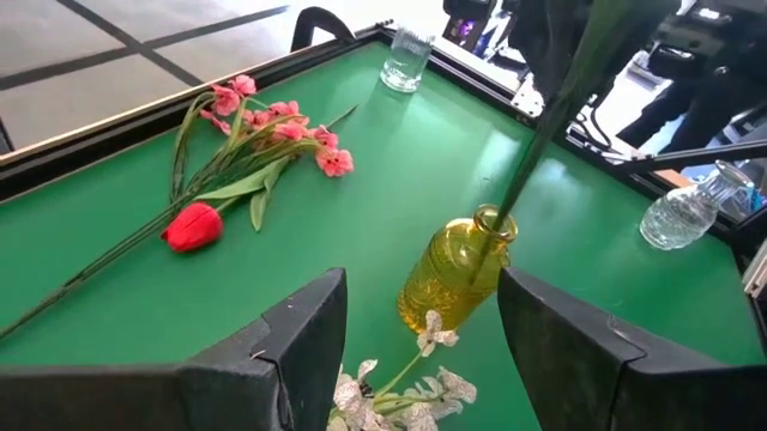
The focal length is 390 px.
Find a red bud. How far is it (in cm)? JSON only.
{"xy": [192, 225], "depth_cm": 31.6}
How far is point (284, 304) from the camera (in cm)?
7.9
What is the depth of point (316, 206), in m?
0.405
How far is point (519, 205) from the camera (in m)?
0.527
